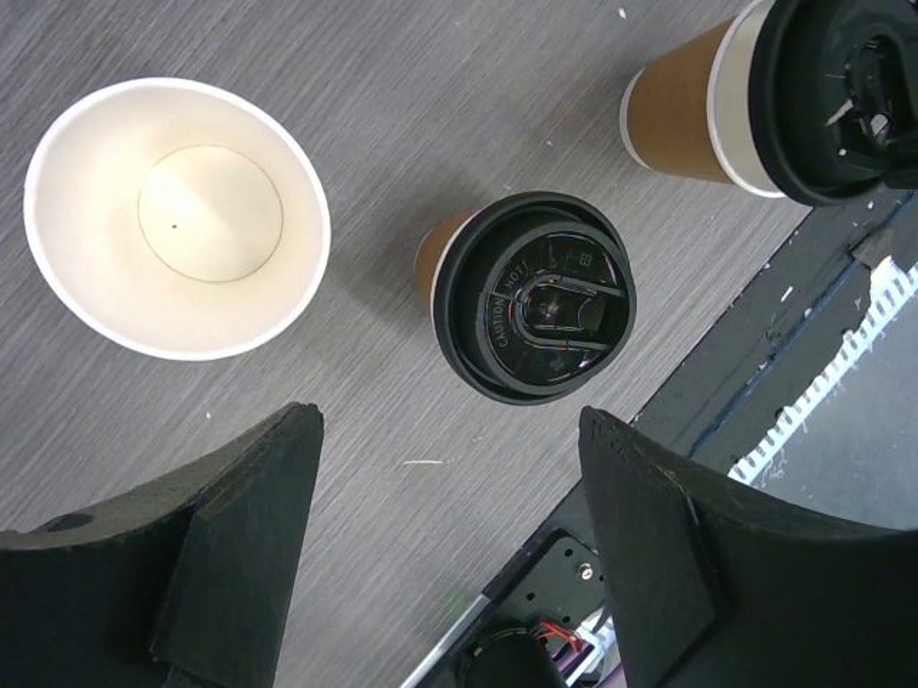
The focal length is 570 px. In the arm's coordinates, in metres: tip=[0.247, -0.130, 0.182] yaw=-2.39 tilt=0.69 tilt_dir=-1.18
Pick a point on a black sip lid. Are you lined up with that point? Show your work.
Black sip lid: at (534, 300)
Where the gripper would land if lowered vertically: (363, 308)
Offset right in the image ≈ 0.054 m
Offset up in the image ≈ 0.018 m
Image right, in the arm's axes = (cos(yaw), sin(yaw)) = (cos(-2.39), sin(-2.39)) = (-0.731, -0.683)
Image up, in the arm's axes = (-sin(yaw), cos(yaw)) = (0.683, -0.731)
Move = offset right × image right + offset up × image up = 0.054 × (-0.731, -0.683) + 0.018 × (0.683, -0.731) = (-0.027, -0.050) m
Goal = tip + move = (0.247, -0.130) + (-0.027, -0.050) = (0.220, -0.180) m
Distance to move = √((-0.027)² + (-0.050)²) = 0.057 m
Lined up (within 0.02 m)? 0.057 ≥ 0.02, so no
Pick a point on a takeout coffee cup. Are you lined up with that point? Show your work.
Takeout coffee cup: at (785, 101)
Where the gripper would land if lowered vertically: (363, 308)
Offset right in the image ≈ 0.143 m
Offset up in the image ≈ 0.093 m
Image right, in the arm's axes = (cos(yaw), sin(yaw)) = (cos(-2.39), sin(-2.39)) = (-0.731, -0.683)
Image up, in the arm's axes = (-sin(yaw), cos(yaw)) = (0.683, -0.731)
Move = offset right × image right + offset up × image up = 0.143 × (-0.731, -0.683) + 0.093 × (0.683, -0.731) = (-0.041, -0.166) m
Goal = tip + move = (0.247, -0.130) + (-0.041, -0.166) = (0.206, -0.296) m
Distance to move = √((-0.041)² + (-0.166)²) = 0.171 m
Lined up (within 0.02 m)? 0.171 ≥ 0.02, so no
